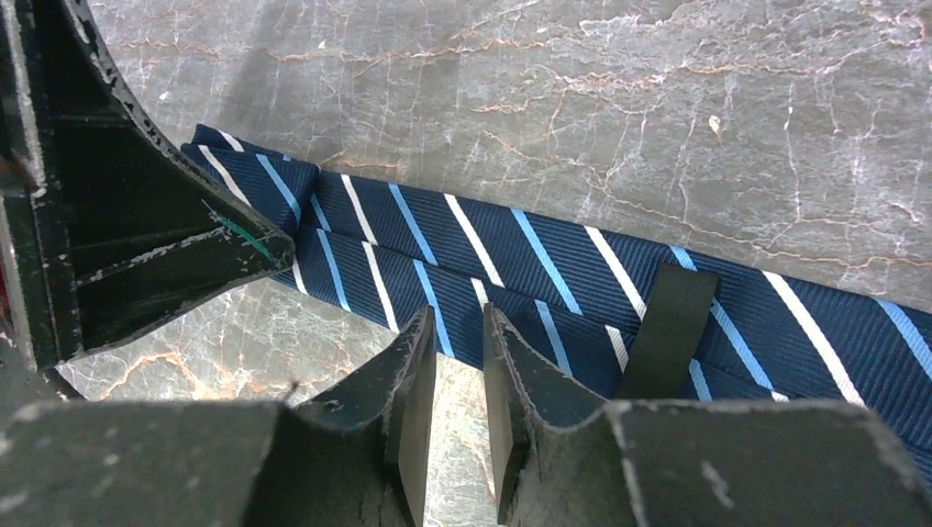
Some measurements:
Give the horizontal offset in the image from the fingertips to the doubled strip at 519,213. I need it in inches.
0.8 in right
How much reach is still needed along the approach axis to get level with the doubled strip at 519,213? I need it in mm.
Around 36 mm
